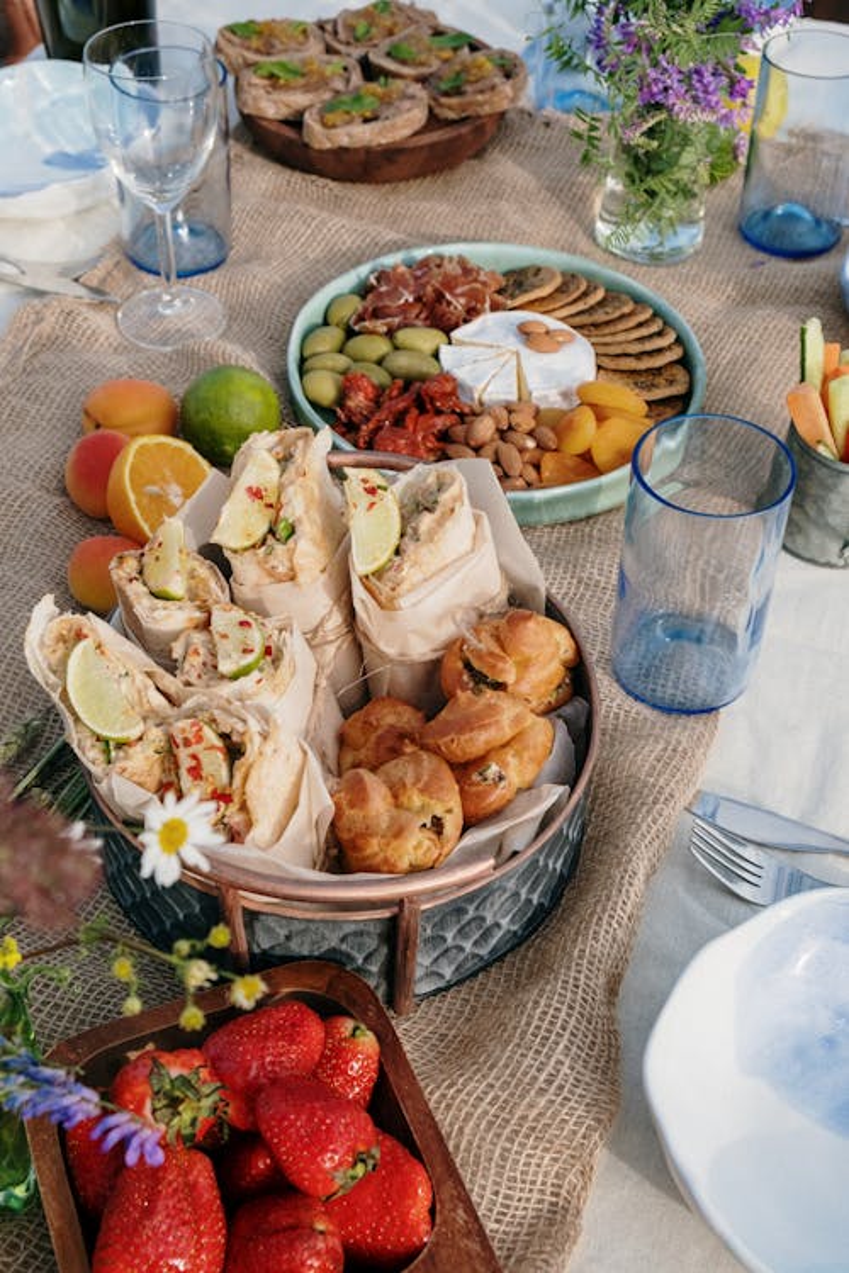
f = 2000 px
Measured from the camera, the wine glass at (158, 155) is one hundred eighteen centimetres away.
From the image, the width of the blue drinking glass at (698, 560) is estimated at eight centimetres.
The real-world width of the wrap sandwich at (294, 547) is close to six centimetres.
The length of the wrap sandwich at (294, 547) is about thirteen centimetres.
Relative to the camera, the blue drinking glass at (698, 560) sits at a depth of one hundred two centimetres.
